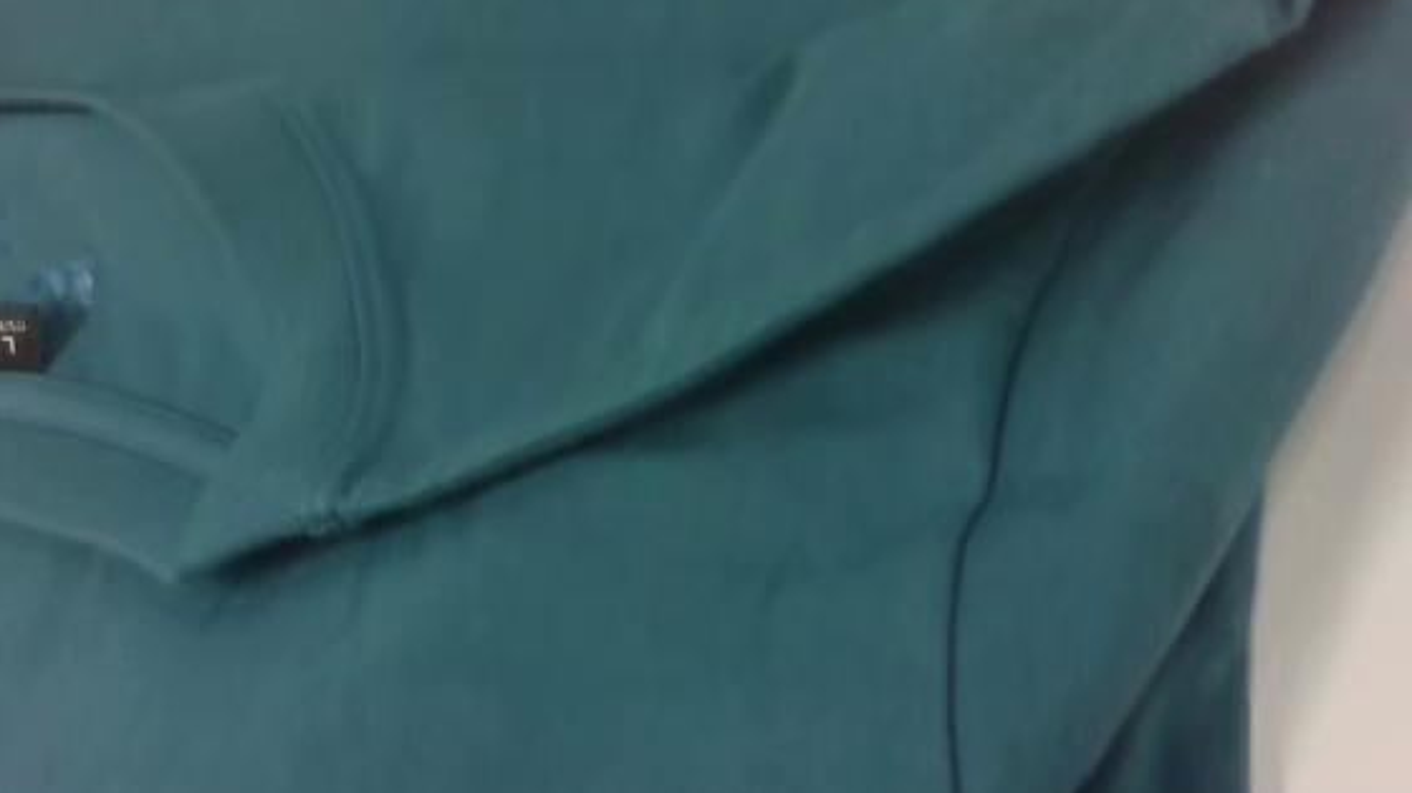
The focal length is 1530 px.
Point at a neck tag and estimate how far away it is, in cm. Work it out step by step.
Location: (18, 334)
Edges: (5, 305), (10, 370)
Apparent size = sqrt((10 - 5)^2 + (370 - 305)^2) = 65 px
Real size: about 1.4 cm
Distance from the camera = focal length * real size / apparent size = 1530 * 1.4 / 65 = 33.0 cm
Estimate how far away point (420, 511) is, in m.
0.28
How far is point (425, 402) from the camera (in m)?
0.29
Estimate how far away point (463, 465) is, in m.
0.28
